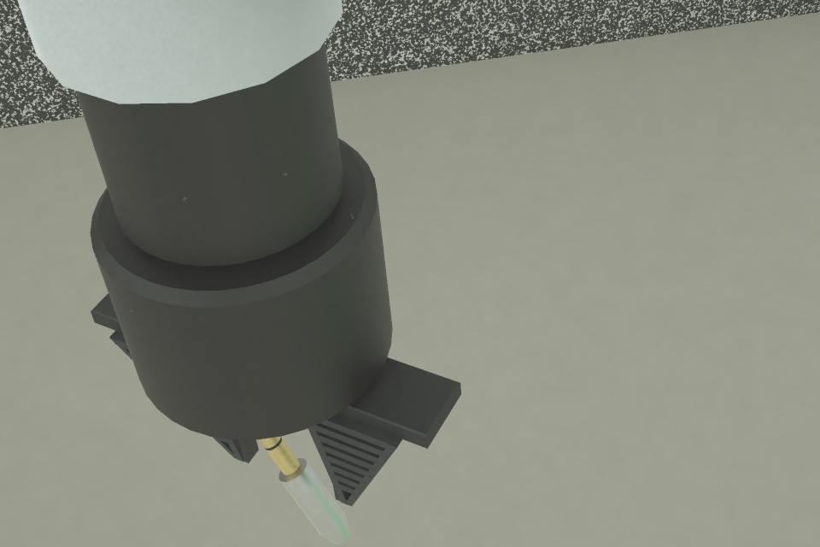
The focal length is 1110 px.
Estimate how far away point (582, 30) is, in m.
2.60
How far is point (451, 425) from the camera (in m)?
1.73
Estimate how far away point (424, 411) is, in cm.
30.4
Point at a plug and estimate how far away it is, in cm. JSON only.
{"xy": [308, 491], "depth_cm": 36.8}
